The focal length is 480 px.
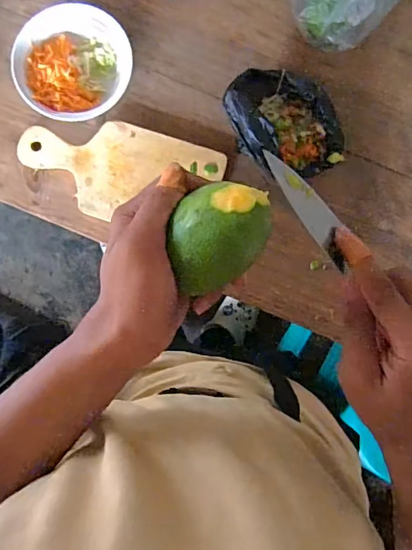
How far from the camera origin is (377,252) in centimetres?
67.5

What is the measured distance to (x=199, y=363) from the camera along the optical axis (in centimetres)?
58.2

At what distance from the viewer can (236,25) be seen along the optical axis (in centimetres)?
67.7

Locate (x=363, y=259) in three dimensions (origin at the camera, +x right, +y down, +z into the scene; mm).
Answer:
(106, -14, 313)

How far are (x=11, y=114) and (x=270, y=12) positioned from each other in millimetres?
410

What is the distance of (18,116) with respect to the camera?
0.684m

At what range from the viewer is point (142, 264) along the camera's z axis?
28.7 cm

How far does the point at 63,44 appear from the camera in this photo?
0.639m

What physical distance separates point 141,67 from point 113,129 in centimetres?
9.8

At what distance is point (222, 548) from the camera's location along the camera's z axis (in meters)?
0.246

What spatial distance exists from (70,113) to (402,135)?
473mm

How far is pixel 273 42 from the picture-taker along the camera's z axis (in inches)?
26.20

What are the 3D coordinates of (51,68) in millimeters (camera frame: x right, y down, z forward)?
(-208, -287, 628)

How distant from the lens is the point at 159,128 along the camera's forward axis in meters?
0.678

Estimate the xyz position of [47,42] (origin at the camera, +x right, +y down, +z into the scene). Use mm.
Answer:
(-218, -329, 638)

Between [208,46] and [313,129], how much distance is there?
0.681ft
